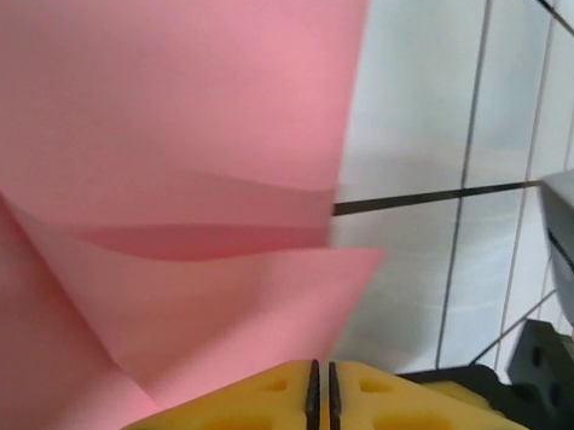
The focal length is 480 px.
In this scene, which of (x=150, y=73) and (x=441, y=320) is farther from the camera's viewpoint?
(x=441, y=320)

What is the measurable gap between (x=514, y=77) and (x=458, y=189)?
0.075 metres

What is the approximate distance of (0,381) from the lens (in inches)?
3.16

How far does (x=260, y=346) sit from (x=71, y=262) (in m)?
0.056

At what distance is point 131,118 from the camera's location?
0.088 metres

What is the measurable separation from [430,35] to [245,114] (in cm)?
9.0

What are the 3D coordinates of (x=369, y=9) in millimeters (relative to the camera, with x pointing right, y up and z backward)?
(23, 59, -134)

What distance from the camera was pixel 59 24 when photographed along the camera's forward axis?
0.076 metres

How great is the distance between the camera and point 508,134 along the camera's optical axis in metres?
0.242

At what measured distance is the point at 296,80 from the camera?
11.7 cm

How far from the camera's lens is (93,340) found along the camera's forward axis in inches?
3.58

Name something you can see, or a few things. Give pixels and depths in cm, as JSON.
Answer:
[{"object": "sheet", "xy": [151, 97], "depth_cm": 9.0}]

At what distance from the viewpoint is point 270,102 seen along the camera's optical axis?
0.368 ft

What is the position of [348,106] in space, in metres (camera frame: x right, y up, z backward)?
(0.018, 0.031, -0.135)

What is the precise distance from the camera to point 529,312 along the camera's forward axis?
349mm

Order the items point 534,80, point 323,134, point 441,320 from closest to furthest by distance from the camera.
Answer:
point 323,134 → point 441,320 → point 534,80

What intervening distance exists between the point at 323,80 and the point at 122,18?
0.184 ft

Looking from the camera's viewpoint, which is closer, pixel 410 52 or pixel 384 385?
pixel 384 385
